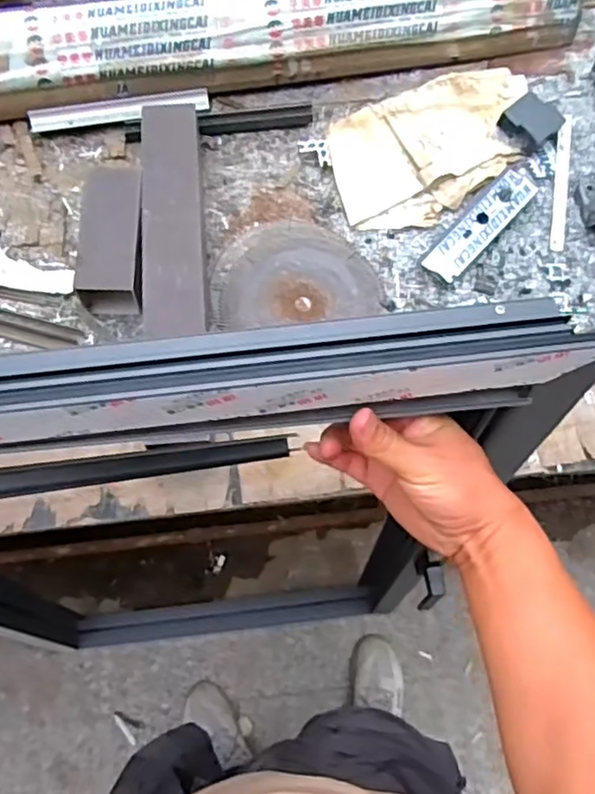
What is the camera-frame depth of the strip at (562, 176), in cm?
98.1
